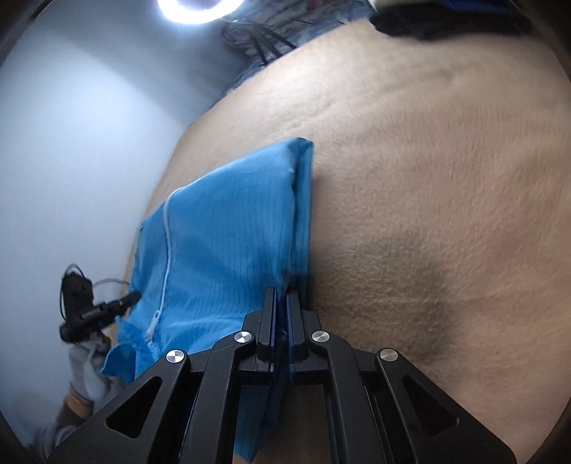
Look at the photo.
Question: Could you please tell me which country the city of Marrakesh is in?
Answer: Marrakesh is in Morocco.

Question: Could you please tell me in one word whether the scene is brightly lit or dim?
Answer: Dim

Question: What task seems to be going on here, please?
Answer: It looks like a piece of clothing or cloth is being folded or straightened out.

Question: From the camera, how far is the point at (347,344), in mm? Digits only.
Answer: 71

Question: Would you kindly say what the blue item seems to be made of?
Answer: Soft woven fabric

